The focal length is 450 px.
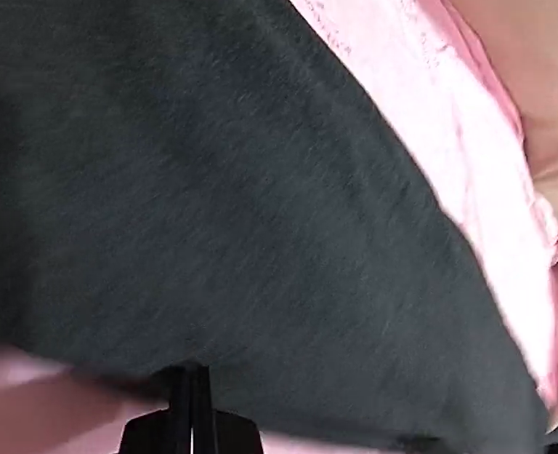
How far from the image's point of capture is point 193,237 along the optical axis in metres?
0.15

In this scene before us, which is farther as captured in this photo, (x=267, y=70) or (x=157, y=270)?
(x=267, y=70)

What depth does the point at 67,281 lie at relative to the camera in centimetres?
11.8

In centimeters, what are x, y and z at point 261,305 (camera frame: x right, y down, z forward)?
(-0.6, 3.0, 17.0)

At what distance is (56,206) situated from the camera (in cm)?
11.8

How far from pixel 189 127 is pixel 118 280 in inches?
2.48

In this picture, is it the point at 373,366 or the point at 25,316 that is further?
the point at 373,366

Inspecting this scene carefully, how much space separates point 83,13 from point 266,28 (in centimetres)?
9.3

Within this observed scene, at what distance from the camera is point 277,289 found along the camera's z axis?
177mm

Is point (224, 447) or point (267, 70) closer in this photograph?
point (224, 447)

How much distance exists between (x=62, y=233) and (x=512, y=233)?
1.920 feet

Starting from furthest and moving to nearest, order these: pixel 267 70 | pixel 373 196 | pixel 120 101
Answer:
pixel 373 196, pixel 267 70, pixel 120 101

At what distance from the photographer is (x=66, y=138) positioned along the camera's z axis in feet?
0.40

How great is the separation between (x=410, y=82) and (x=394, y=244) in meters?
0.21

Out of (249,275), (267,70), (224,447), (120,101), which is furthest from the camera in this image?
(267,70)

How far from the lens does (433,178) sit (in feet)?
1.20

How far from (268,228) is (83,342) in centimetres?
8.6

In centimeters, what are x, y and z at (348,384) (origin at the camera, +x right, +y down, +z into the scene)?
(3.6, 7.5, 20.7)

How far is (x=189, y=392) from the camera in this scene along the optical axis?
0.351ft

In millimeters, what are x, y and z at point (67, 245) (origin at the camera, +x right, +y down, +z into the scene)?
(-61, 5, 119)

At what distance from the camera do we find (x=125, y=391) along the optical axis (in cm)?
13.2

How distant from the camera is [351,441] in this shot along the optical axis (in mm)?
214

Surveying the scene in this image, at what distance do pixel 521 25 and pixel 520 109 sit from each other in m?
0.20
